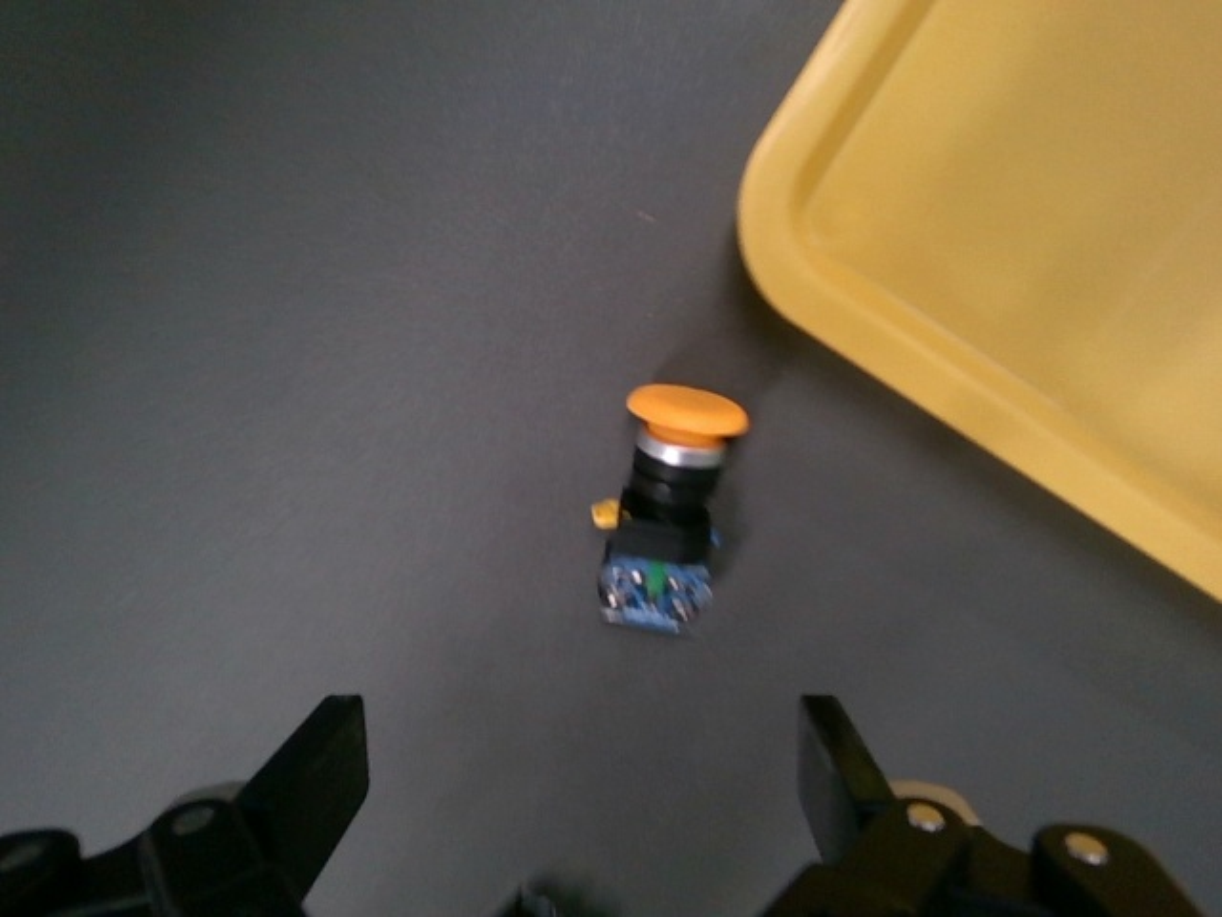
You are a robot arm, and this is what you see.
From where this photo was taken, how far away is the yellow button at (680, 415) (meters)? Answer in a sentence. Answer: The yellow button at (680, 415) has a depth from the camera of 0.217 m.
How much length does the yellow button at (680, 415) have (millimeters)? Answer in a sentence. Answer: From one end to the other, the yellow button at (680, 415) is roughly 37 mm.
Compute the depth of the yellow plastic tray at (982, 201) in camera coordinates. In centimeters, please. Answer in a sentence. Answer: The distance between the lens and the yellow plastic tray at (982, 201) is 22.9 cm.
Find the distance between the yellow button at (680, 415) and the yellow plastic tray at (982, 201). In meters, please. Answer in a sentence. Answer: The Euclidean distance from the yellow button at (680, 415) to the yellow plastic tray at (982, 201) measures 0.118 m.
